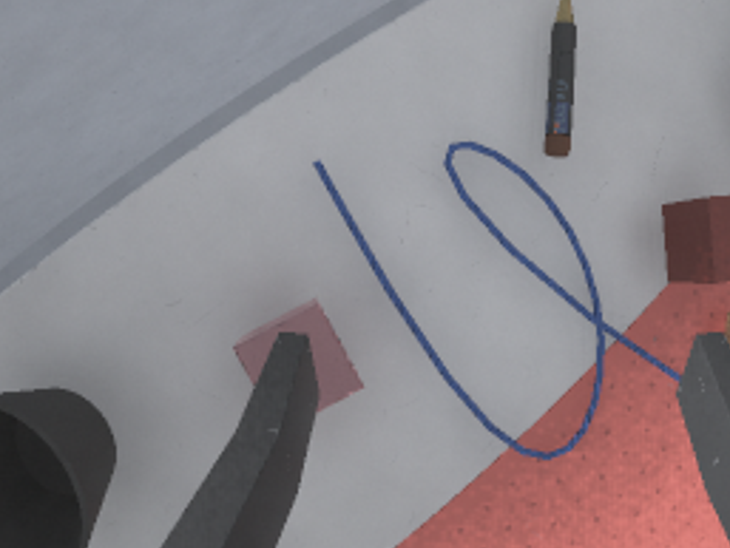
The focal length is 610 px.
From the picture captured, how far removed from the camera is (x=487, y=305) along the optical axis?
0.307 metres

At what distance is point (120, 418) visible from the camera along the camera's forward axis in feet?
0.952

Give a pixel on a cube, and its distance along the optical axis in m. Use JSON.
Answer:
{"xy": [322, 342], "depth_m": 0.258}

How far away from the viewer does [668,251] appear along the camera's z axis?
310mm

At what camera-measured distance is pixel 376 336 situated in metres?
0.302

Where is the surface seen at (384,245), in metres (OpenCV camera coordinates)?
(0.010, -0.014, 0.301)

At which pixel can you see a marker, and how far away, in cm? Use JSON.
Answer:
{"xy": [560, 80], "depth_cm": 29.4}

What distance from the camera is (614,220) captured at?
0.313 meters

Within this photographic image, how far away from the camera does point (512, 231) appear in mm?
307

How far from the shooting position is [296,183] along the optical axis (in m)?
0.296

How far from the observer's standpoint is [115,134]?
2.791ft

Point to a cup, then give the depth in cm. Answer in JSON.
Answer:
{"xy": [12, 484], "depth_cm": 26.6}
